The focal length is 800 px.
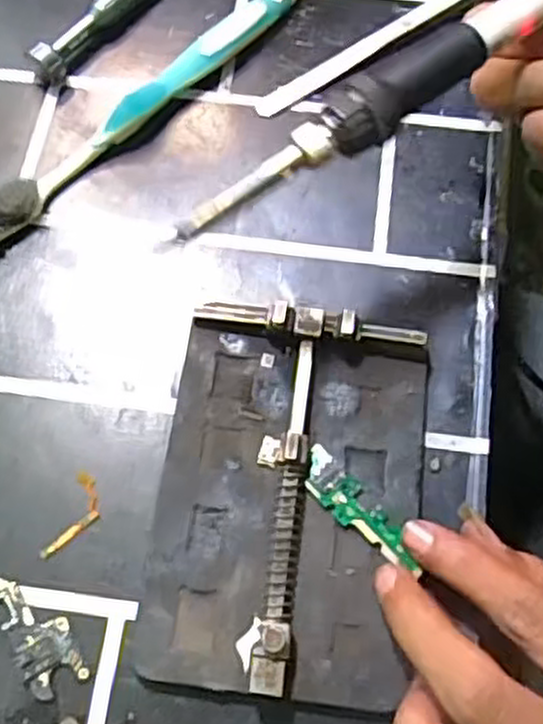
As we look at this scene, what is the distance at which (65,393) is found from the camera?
30.3 cm

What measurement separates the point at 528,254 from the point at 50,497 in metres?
0.462

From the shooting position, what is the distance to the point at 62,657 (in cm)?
27.2

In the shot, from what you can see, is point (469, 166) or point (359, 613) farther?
point (469, 166)

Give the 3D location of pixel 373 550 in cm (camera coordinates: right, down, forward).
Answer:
(3.4, 6.1, 27.4)

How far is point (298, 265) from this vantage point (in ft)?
1.046

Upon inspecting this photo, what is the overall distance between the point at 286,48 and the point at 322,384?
0.529ft

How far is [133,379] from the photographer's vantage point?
304 millimetres

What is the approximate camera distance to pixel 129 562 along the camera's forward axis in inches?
11.08

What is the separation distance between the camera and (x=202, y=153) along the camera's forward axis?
33.8 cm

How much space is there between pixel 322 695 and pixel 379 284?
14.7 centimetres

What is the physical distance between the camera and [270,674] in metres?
0.253

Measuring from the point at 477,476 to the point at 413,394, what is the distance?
0.118 feet

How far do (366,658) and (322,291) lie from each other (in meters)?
0.133

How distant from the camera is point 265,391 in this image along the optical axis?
0.964 ft

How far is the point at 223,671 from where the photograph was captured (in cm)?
26.4

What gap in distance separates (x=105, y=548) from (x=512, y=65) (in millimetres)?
214

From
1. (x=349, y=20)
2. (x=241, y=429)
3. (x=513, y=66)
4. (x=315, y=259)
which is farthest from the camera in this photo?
(x=349, y=20)

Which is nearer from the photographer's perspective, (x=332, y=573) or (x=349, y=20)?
(x=332, y=573)

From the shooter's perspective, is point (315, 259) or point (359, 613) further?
point (315, 259)

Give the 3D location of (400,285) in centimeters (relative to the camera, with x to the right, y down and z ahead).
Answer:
(5.2, -3.1, 31.7)

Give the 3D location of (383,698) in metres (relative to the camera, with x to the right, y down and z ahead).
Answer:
(0.035, 0.103, 0.261)

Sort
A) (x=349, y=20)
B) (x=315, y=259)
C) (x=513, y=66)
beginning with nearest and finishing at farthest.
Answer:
1. (x=513, y=66)
2. (x=315, y=259)
3. (x=349, y=20)
